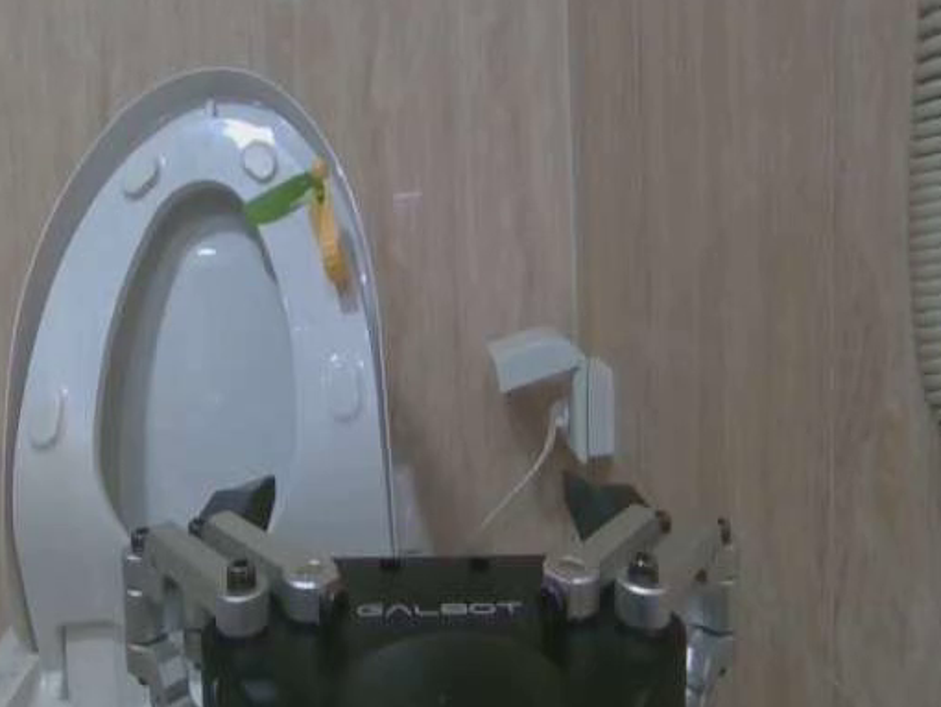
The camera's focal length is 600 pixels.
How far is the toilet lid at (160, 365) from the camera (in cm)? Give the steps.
Physical size: about 37.3 cm
Edge pixels: (9, 375), (381, 352)
Size in the image = sqrt((381 - 9)^2 + (375 - 352)^2) = 373 px
Distance = focal length * physical size / size in the image = 600 * 37.3 / 373 = 60.0 cm
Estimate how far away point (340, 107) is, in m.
0.928
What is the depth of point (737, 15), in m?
0.493
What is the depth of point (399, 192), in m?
0.940
